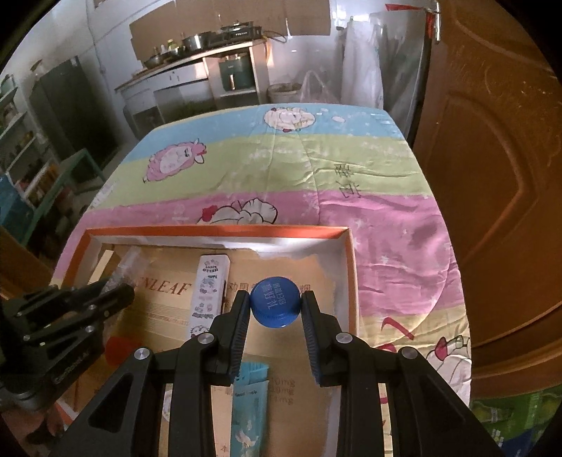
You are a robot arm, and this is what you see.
> Is pixel (114, 199) set back farther from the camera than the round blue plastic bottle cap at (275, 302)? Write 1 for yes and 0 for no.
1
> What's the depth to the teal packet at (250, 411)?
~10.3 cm
> farther from camera: pixel (340, 315) than pixel (169, 97)? Write 1 for yes and 0 for no.
0
> How far off is pixel (148, 147) from whoever took this picture?
~35.8 cm
> Estimate the distance between the camera and pixel (344, 237).
~15.0 cm
> Tell me how far into the scene pixel (152, 109) sits, measured from the camera.
~133.2 cm
> Using depth, how far is the teal packet at (250, 411) from the round blue plastic bottle cap at (275, 302)?
~7.5 cm
> Determine whether pixel (281, 272) is located at a distance greater than 40 cm from the camera. Write 1 for yes and 0 for no.
0
